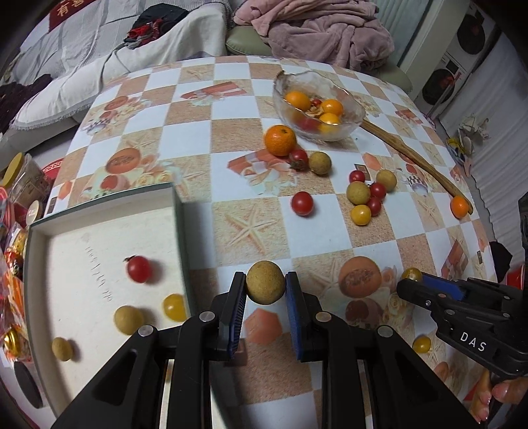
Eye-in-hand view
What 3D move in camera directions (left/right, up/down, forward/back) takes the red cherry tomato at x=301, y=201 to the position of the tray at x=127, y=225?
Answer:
left: 16.7 cm, down: 2.2 cm and back: 1.8 cm
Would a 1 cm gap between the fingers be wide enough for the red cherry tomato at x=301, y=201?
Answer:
no
